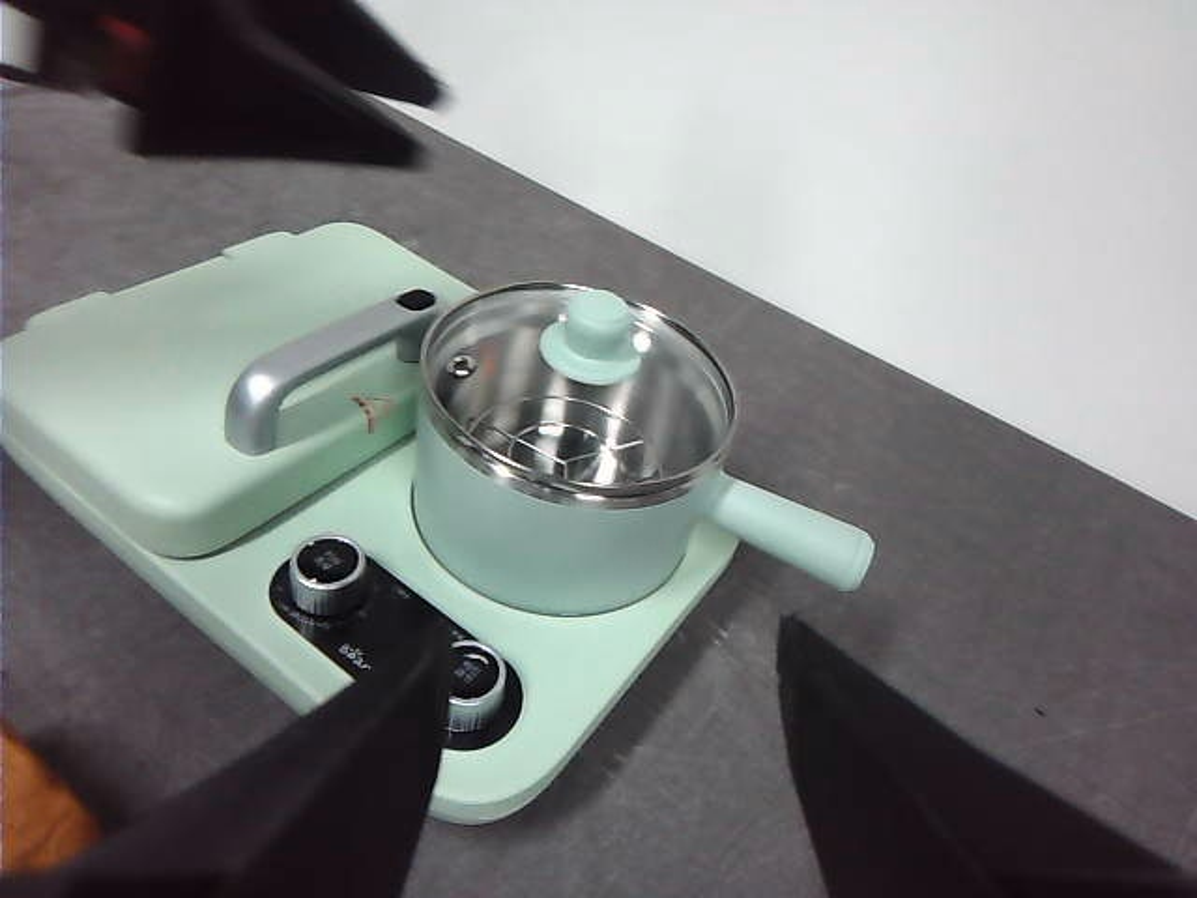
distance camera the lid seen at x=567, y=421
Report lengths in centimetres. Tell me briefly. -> Its depth is about 46.9 cm.
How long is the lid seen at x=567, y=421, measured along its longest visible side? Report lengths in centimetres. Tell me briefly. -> About 15.2 cm, I think.
